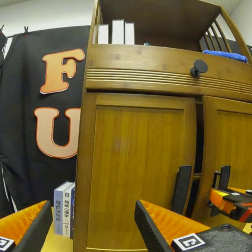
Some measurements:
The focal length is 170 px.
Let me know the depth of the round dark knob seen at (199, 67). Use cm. 36.1 cm.
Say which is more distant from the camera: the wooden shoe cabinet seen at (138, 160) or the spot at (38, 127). The spot at (38, 127).
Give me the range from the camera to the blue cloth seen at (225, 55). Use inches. 17.4 in.
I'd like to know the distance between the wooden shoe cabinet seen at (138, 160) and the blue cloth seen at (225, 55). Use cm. 46.5 cm.
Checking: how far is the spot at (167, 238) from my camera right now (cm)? 8.7 cm.
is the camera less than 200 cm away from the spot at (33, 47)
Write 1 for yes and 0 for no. 1
